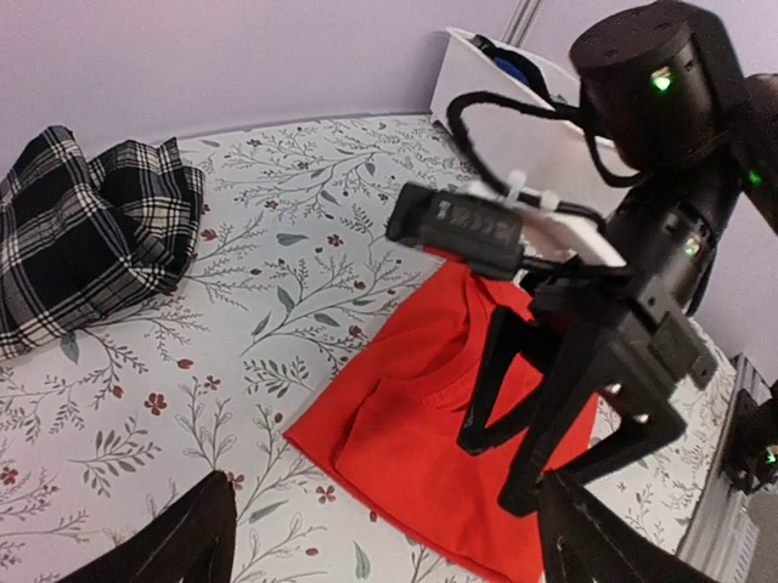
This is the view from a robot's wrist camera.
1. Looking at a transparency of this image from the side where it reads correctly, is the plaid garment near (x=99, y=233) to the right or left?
left
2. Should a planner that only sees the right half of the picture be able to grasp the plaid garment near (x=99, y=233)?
no
